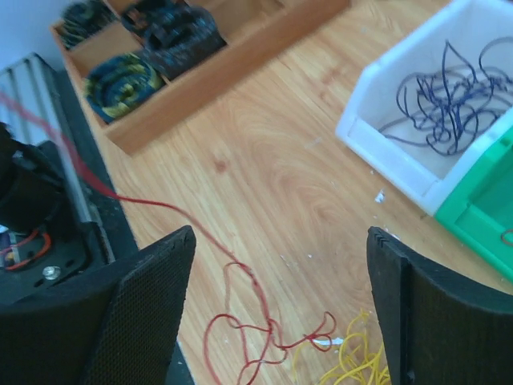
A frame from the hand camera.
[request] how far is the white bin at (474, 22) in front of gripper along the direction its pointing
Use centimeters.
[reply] 25.0
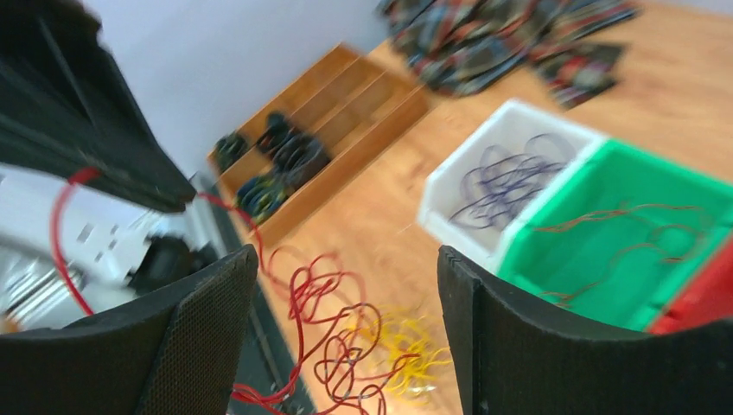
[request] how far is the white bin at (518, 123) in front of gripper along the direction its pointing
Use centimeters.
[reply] 27.9
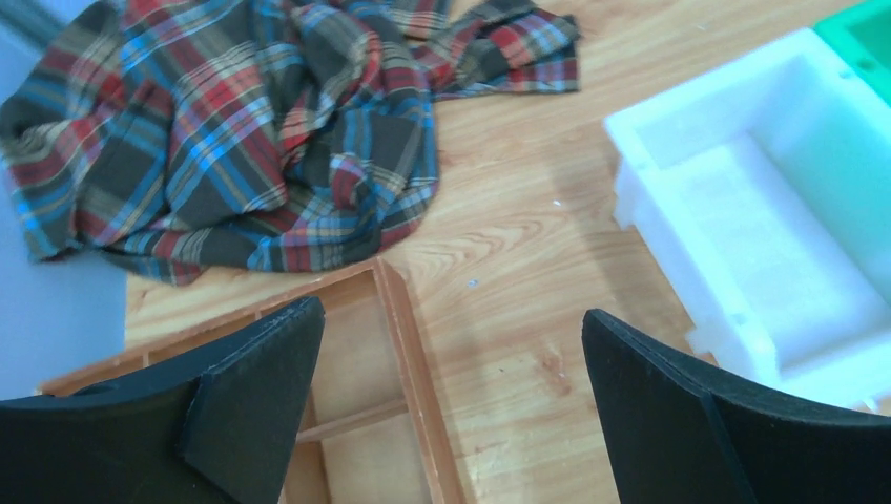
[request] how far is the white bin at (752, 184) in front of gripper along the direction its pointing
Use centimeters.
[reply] 14.9
